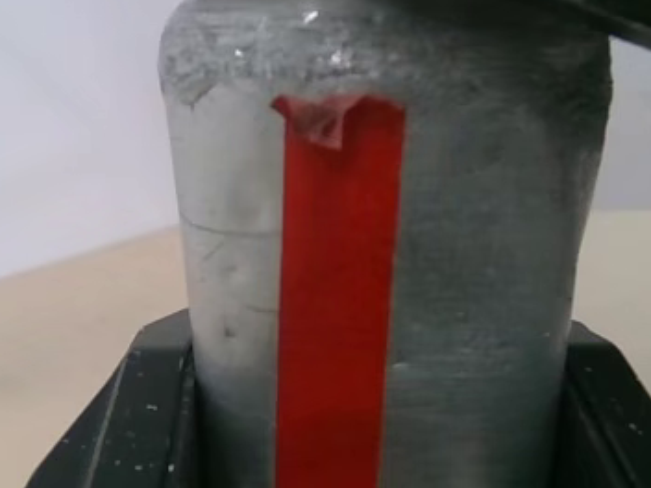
How far does the camera sit from the spot at pixel (555, 337), in inches?

2.7 in

I'd like the distance from the camera to the jar at (385, 300). (in inches)

2.4 in

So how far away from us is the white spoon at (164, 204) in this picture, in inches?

I can't answer that: there isn't a white spoon in the photo.

